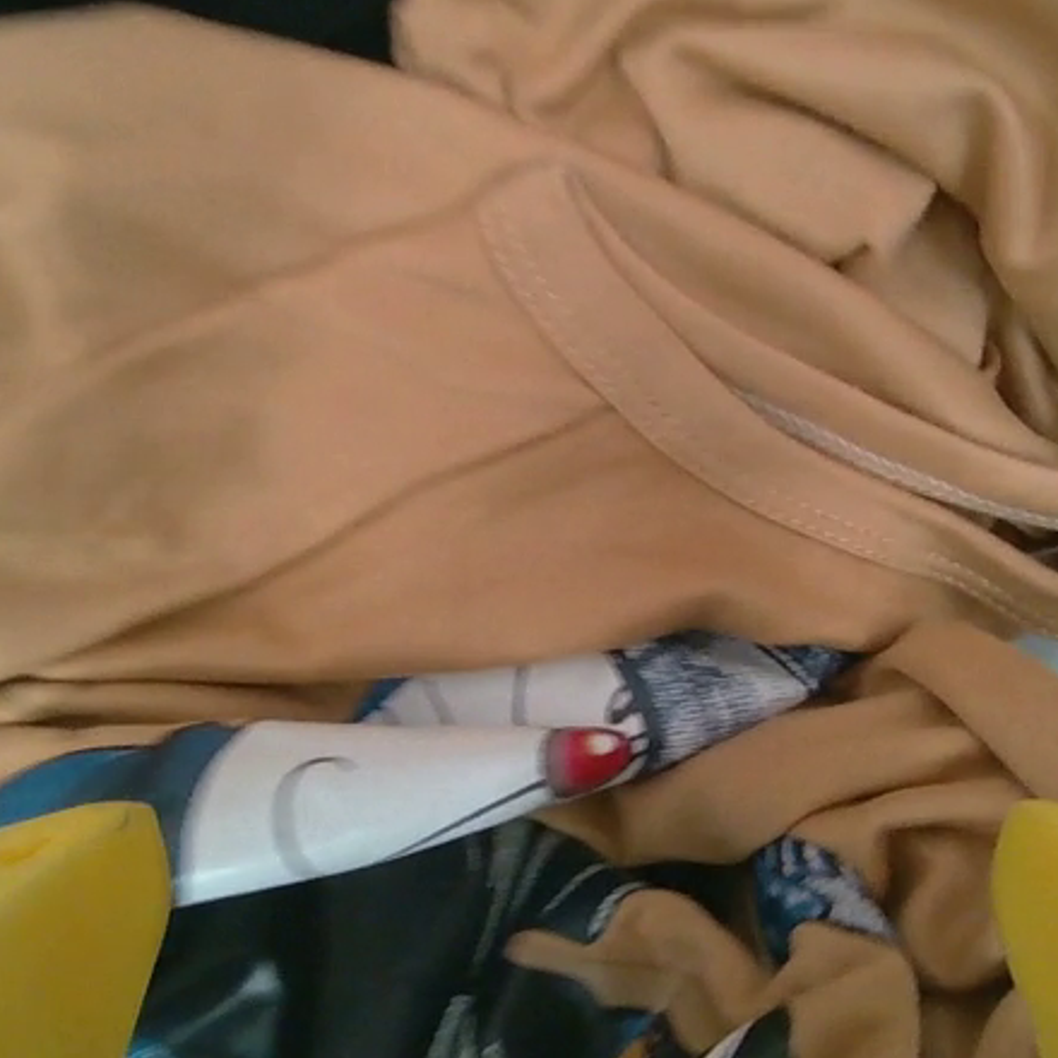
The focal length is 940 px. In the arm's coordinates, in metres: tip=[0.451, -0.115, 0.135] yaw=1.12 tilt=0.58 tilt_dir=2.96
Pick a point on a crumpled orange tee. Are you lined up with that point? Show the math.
Crumpled orange tee: at (277, 405)
Spot straight below the gripper: (632, 760)
Offset right in the picture ≈ -0.053 m
Offset up in the picture ≈ 0.053 m
Picture right, in the arm's axes = (cos(yaw), sin(yaw)) = (cos(1.12), sin(1.12)) = (0.436, 0.900)
Picture up, in the arm's axes = (-sin(yaw), cos(yaw)) = (-0.900, 0.436)
Move = offset right × picture right + offset up × picture up = -0.053 × (0.436, 0.900) + 0.053 × (-0.900, 0.436) = (-0.071, -0.025) m
Target = tip + move = (0.451, -0.115) + (-0.071, -0.025) = (0.380, -0.140) m
Distance to move = √((-0.071)² + (-0.025)²) = 0.075 m
Lined up (within 0.02 m)? 0.075 ≥ 0.02, so no
